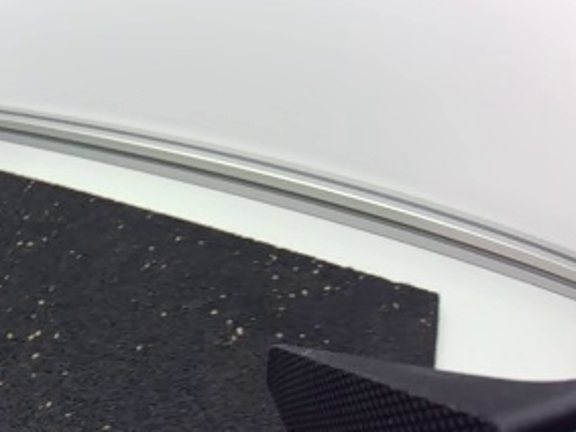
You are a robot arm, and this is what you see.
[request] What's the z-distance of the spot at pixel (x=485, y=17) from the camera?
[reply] About 16.1 in.
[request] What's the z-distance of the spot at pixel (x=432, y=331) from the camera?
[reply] About 15.9 in.
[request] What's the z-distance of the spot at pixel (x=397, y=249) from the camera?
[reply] About 20.2 in.
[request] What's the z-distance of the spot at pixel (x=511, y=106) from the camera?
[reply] About 17.8 in.
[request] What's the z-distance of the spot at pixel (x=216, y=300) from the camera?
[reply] About 15.4 in.
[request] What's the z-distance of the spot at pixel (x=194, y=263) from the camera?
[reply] About 16.6 in.
